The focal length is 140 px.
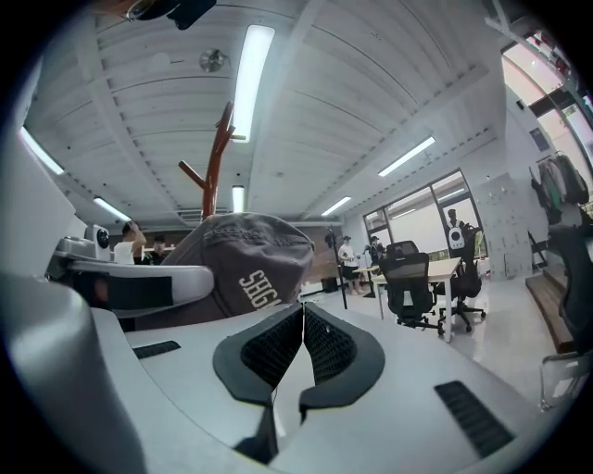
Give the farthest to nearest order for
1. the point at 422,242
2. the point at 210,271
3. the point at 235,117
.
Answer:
the point at 422,242, the point at 235,117, the point at 210,271

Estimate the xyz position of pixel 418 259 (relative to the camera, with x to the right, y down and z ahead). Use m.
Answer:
(1.064, 0.207, 1.060)

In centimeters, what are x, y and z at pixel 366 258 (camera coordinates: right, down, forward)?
(173.4, 58.7, 357.3)

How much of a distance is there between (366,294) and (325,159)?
10.464ft

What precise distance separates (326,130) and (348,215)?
339.6 centimetres

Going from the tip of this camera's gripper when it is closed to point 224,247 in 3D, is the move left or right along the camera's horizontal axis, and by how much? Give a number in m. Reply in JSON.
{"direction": "left", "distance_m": 0.056}

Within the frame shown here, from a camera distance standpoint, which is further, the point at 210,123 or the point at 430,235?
the point at 430,235

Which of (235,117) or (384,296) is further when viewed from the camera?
(384,296)

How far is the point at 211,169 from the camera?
0.305m

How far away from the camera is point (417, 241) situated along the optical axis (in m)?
3.128

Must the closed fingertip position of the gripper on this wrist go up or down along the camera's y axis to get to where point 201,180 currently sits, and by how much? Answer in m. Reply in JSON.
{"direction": "up", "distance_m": 0.190}

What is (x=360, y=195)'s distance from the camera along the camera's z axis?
12.426 feet

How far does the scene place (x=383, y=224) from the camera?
3998 mm

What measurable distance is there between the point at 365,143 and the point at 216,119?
2.220m

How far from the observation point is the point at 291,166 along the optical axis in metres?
2.355

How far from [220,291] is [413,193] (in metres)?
4.393

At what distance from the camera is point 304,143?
1877 millimetres

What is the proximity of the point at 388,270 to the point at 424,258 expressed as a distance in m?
0.374

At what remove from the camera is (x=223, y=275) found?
104mm

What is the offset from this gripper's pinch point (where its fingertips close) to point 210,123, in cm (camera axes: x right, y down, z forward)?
(-112.2, -145.4, 114.2)

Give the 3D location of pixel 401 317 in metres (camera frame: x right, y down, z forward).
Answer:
(1.023, 0.827, 1.146)

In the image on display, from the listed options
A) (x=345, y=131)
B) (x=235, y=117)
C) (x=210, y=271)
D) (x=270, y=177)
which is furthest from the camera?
(x=270, y=177)

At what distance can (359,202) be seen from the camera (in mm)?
4220

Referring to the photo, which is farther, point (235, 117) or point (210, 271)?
point (235, 117)

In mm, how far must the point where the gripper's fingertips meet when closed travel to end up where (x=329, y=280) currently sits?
4392

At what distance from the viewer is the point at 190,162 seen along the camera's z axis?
1.723m

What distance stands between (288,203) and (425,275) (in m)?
3.412
